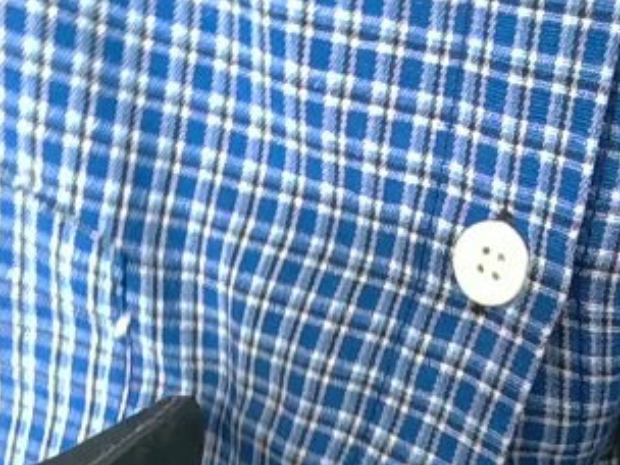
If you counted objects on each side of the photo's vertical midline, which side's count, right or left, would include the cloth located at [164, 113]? left
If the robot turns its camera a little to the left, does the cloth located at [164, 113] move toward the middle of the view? yes
